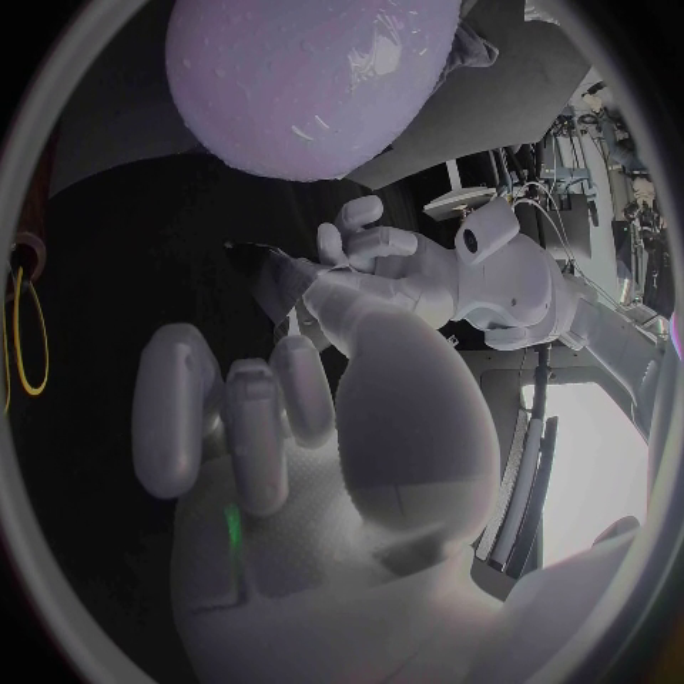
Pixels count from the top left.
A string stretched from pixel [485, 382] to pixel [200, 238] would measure 2876 millimeters.
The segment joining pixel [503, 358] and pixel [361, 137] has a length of 3231 millimeters.
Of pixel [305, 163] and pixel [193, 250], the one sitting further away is pixel [193, 250].
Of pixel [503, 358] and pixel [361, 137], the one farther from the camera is pixel [503, 358].
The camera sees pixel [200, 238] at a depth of 392 millimeters.
